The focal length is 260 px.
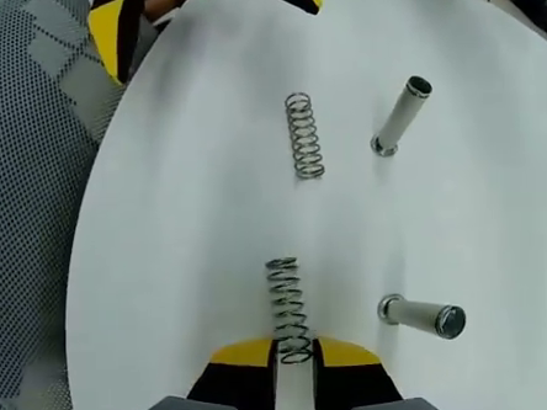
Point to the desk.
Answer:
[521, 206]

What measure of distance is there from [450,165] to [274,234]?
121 millimetres

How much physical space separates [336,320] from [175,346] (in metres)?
0.086

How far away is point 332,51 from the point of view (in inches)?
6.91

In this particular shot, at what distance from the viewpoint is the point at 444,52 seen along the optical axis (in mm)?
178

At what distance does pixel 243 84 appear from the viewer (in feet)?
0.551

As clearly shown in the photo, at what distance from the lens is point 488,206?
12.9cm

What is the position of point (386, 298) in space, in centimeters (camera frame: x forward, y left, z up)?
(11.7, -5.7, -4.7)

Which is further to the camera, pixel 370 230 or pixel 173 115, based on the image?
pixel 173 115

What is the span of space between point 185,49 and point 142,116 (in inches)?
2.98

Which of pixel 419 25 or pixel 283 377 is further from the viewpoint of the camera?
pixel 419 25

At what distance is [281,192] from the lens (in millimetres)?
139

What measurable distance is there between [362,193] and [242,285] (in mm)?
80

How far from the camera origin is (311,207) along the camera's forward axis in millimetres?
135

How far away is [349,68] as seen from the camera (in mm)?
168

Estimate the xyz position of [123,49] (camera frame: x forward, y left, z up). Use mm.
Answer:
(85, 66, 69)

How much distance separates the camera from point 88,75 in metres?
0.175

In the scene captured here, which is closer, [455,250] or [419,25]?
[455,250]
